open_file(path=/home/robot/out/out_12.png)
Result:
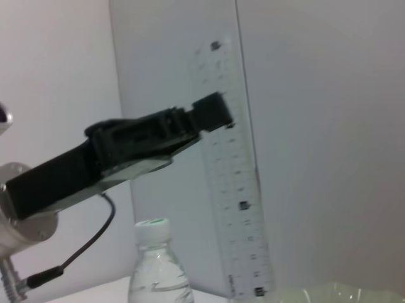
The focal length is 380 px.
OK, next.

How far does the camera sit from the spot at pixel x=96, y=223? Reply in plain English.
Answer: Close to 32.5 in.
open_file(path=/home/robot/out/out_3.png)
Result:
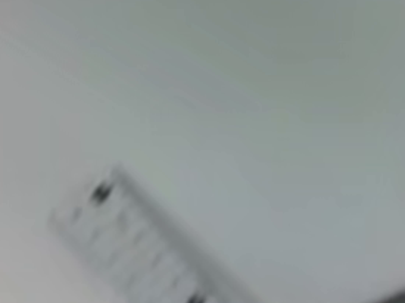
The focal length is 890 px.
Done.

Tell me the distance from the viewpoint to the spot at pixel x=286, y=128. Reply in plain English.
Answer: Maybe 12.1 in.
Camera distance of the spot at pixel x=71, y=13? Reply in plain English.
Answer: Its depth is about 12.5 in.
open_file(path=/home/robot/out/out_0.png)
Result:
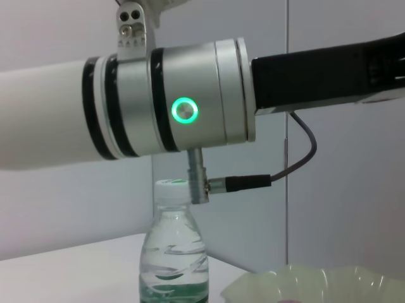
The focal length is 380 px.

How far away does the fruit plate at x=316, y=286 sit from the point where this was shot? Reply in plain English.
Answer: Estimated at 17.6 in.
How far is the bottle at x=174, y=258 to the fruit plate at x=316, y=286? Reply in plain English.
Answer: Somewhere around 8.5 in.
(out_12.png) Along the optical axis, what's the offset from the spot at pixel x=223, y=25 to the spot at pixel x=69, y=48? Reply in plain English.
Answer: It's 8.6 in farther away.
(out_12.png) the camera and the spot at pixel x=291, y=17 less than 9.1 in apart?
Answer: No
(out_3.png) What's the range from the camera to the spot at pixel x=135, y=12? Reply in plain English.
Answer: I'd estimate 12.5 in.
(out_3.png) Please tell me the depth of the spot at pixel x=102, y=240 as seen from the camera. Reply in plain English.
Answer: The camera is 12.0 in from the spot at pixel x=102, y=240.
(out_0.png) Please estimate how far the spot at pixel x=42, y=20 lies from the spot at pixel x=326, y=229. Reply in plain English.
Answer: It comes to 23.9 in.
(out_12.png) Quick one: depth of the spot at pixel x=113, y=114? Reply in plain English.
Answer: About 34.1 in.
